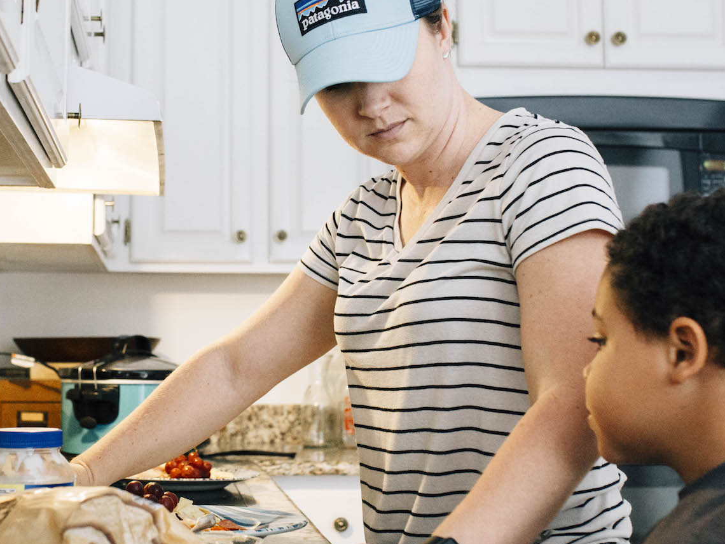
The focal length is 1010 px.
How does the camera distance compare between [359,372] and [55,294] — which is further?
[55,294]

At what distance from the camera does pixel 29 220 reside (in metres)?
1.99

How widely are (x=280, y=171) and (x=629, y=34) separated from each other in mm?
952

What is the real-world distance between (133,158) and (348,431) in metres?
1.47

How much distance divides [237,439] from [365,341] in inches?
69.4

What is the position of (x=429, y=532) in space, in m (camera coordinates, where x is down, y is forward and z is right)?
(0.28, 1.11, 0.07)

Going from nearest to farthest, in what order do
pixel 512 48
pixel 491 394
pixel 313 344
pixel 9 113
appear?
1. pixel 9 113
2. pixel 491 394
3. pixel 313 344
4. pixel 512 48

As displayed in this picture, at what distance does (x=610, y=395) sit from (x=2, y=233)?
1.50 metres

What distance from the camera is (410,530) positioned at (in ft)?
3.69

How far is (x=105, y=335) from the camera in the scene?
2.96 metres

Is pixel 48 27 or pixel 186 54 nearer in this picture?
pixel 48 27

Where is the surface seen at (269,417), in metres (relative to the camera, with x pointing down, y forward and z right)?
(0.42, 2.92, -0.27)

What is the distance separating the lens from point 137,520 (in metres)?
0.75

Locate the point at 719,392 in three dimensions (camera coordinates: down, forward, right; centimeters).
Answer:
(9, 82, 27)

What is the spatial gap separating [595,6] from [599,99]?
0.79ft

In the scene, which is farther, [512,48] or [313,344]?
[512,48]

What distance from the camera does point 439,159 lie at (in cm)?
119

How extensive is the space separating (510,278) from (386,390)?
200mm

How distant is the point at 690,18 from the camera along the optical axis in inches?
100

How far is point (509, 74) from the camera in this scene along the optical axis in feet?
8.19

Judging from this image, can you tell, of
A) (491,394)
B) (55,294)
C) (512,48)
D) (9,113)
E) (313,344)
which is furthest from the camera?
(55,294)

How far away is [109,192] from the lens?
5.08ft

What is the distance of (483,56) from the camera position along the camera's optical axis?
2.48 metres
